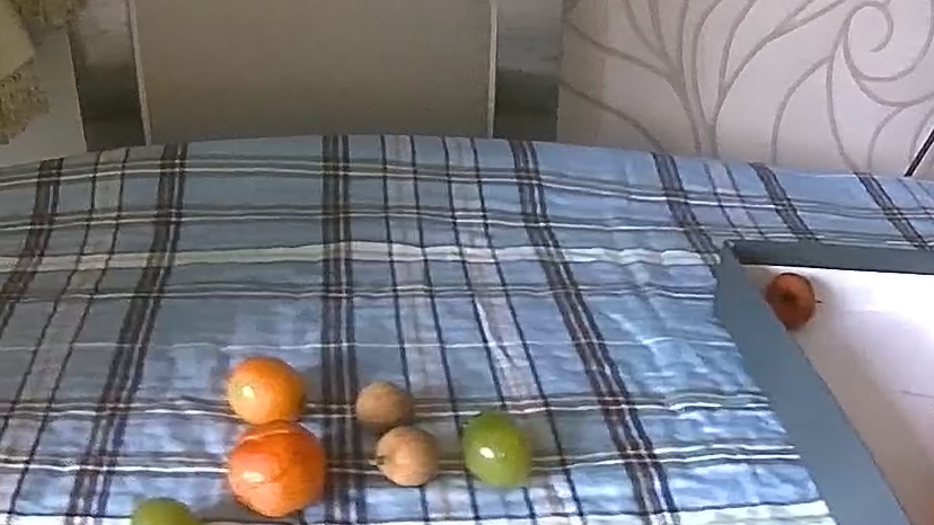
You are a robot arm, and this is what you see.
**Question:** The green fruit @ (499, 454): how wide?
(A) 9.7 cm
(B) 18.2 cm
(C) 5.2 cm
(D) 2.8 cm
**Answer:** (D) 2.8 cm

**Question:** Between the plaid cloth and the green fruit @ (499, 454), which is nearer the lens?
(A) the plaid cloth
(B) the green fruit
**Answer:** (B) the green fruit

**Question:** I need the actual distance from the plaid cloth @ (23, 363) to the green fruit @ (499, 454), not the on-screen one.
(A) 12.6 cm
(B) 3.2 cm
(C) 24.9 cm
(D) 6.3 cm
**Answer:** (C) 24.9 cm

